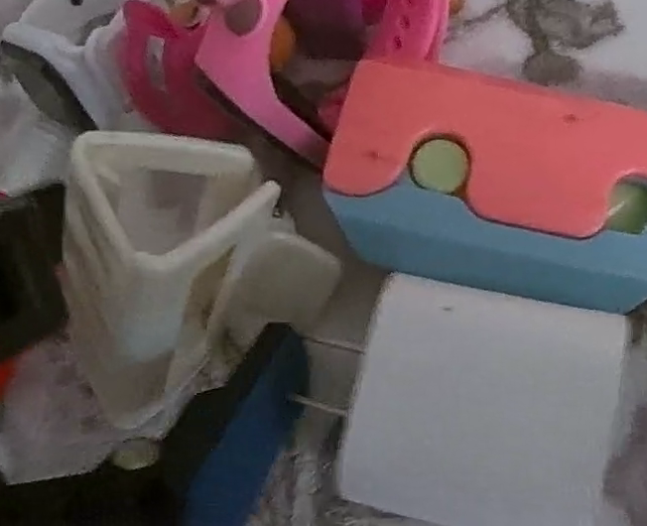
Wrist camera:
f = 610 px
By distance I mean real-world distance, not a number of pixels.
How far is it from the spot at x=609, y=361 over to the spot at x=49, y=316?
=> 84 mm
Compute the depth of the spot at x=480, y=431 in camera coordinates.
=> 89 mm
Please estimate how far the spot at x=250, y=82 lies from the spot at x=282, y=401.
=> 57 mm
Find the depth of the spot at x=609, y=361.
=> 85 mm
